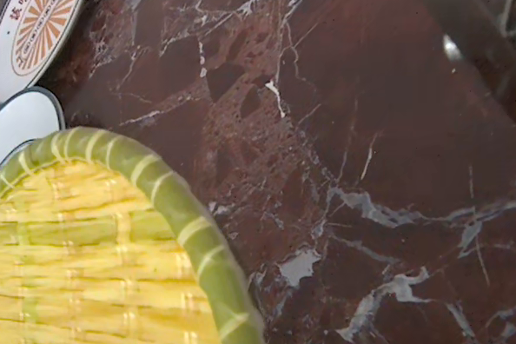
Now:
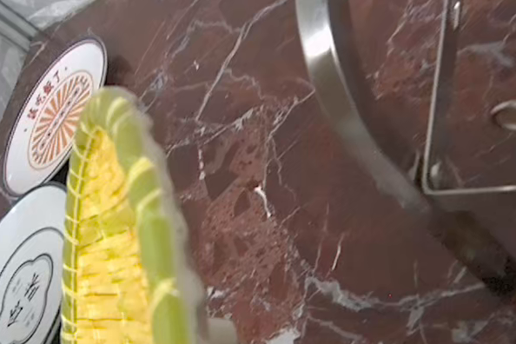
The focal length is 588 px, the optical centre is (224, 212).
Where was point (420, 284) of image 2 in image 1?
[477, 194]
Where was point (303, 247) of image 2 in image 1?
[325, 151]
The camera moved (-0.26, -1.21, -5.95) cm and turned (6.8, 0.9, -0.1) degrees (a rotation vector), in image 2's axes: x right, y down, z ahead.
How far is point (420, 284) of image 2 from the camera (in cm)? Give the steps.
Same point in image 1: (477, 194)
Lens distortion: small
Without the rotation = (477, 194) rotated by (-6.8, -0.9, 0.1) degrees = (467, 264)
Shift in x = 467 - 420 = 47 px
Pixels from centre = 467 - 224 = 243 px
Depth = (focal length · move right - pixels from centre · move ahead) / shift = (588 · (-0.26) - 243 · (-5.95)) / 47 = (-152.88 - (-1445.85)) / 47 = 1292.97 / 47 = 27.5 cm
